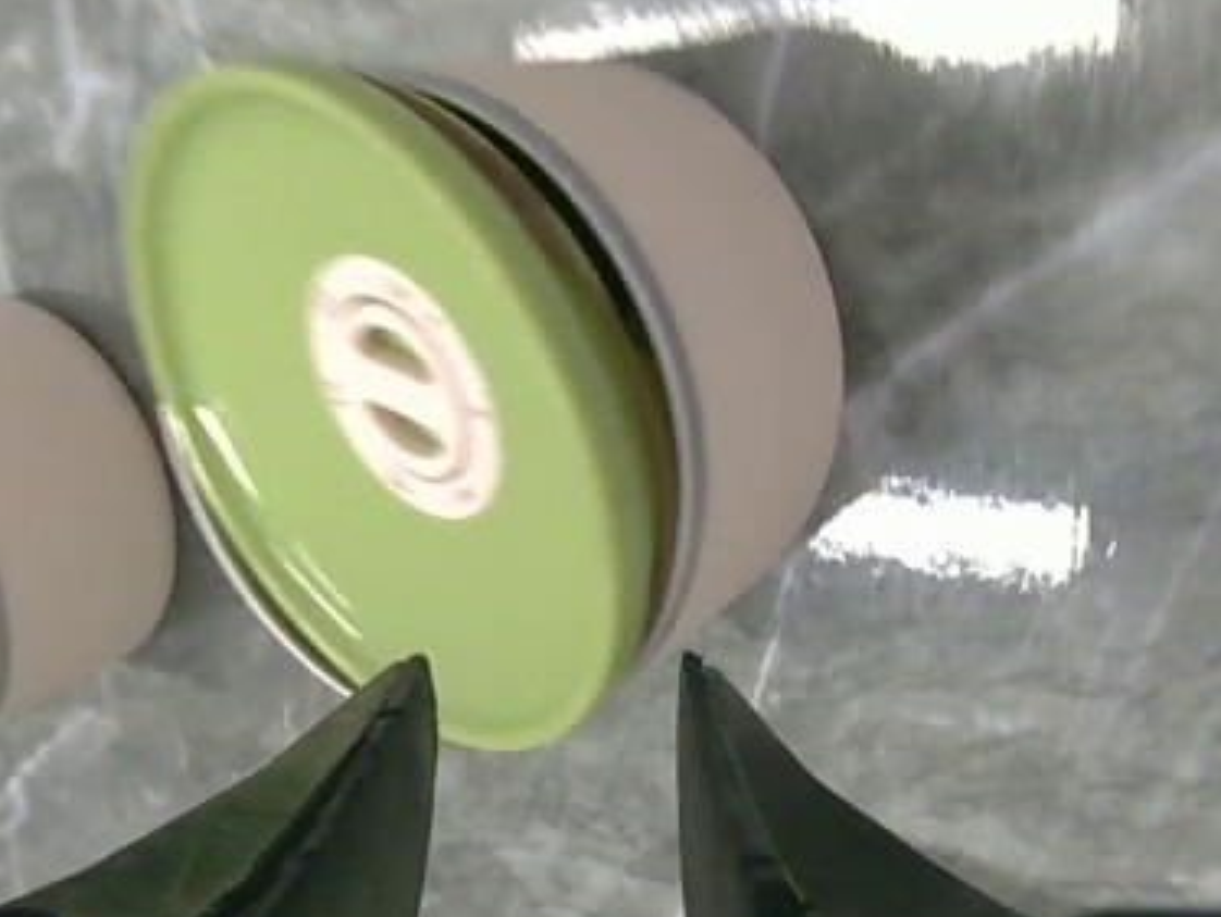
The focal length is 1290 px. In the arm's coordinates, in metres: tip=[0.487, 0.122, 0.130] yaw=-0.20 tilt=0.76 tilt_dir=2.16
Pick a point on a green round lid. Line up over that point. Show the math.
Green round lid: at (393, 396)
Going straight down, the gripper lands at: (912, 456)
Error right in the image: about -0.054 m
Error up in the image: about 0.021 m
Image right, in the arm's axes = (cos(yaw), sin(yaw)) = (cos(-0.20), sin(-0.20)) = (0.980, -0.199)
Image up, in the arm's axes = (-sin(yaw), cos(yaw)) = (0.199, 0.980)
Move = error right * image right + error up * image up = -0.054 * (0.980, -0.199) + 0.021 * (0.199, 0.980) = (-0.049, 0.031) m
Target = tip + move = (0.487, 0.122) + (-0.049, 0.031) = (0.438, 0.153) m
Distance to move = sqrt((-0.049)^2 + 0.031^2) = 0.058 m
Lined up before moving (within 0.02 m)? 0.058 >= 0.02, so no
